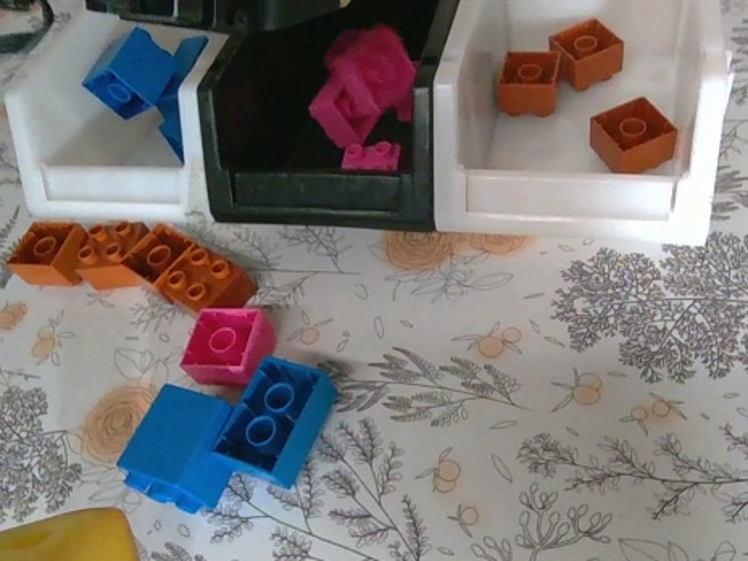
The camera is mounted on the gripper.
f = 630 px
(1) Scanning this photo from bottom to top, which do you reach first, the blue brick at (268, 436) or the blue lego at (132, 73)?
Solution: the blue brick
(2) In the horizontal range covered by the blue brick at (268, 436) and the blue lego at (132, 73), is the blue brick at (268, 436) at the right or left end?
Solution: right
(3) If you spun the picture half a turn, which of the pink brick at (232, 339) or the blue brick at (268, 436) would sit lower in the frame?
Solution: the pink brick
(4) To start with the rightmost of the two items in the image, which should the arm pick up, the blue brick at (268, 436) or the blue lego at (132, 73)?
Solution: the blue brick
